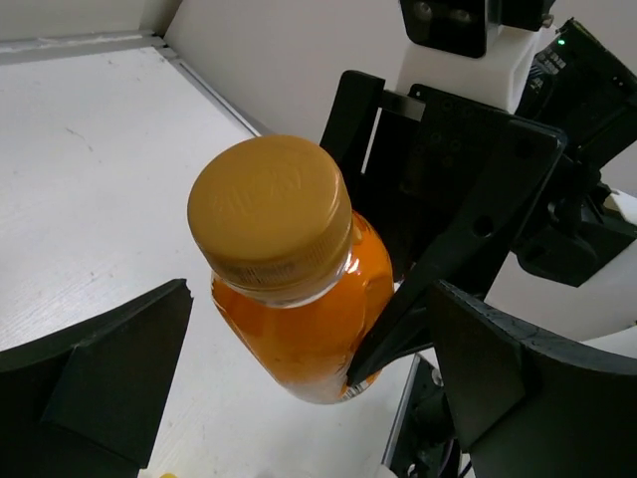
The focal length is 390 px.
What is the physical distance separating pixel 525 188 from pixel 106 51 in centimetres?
68.8

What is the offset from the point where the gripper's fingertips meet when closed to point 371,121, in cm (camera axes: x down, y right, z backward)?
(-7.5, 3.0, -3.8)

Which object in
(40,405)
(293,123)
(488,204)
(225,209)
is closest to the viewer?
(40,405)

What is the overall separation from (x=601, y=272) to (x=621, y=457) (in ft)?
0.854

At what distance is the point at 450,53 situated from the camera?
0.176m

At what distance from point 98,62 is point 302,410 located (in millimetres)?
586

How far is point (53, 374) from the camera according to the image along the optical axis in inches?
2.97

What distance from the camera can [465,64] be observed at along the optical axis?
0.173m

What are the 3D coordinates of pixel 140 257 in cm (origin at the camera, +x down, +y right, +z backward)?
(1.5, -21.1, -45.3)

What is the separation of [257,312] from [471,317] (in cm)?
6.4

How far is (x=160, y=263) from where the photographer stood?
46.4 centimetres

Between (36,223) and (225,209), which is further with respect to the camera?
(36,223)

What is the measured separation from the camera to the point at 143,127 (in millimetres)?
568

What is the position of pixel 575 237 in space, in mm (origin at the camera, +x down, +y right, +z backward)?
(-4, 159, -241)

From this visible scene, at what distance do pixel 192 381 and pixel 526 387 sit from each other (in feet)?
1.297

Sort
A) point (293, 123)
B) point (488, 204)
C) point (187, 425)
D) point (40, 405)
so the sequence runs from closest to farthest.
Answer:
point (40, 405)
point (488, 204)
point (187, 425)
point (293, 123)

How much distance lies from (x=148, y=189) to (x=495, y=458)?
0.516 metres

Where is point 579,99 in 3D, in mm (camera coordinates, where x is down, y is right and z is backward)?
(-74, 132, -197)

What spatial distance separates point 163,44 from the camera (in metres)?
0.729

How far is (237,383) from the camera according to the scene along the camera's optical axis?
437 millimetres

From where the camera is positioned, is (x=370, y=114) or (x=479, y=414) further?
(x=370, y=114)

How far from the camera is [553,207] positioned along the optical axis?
0.234m

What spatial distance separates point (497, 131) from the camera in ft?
0.535

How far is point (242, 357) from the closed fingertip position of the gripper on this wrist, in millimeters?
342

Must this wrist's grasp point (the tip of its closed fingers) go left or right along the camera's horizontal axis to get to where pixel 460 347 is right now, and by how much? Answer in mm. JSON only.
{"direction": "right", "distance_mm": 46}

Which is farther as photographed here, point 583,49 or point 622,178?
point 622,178

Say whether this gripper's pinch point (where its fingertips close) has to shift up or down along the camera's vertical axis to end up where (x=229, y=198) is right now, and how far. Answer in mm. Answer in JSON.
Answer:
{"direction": "up", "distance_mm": 28}
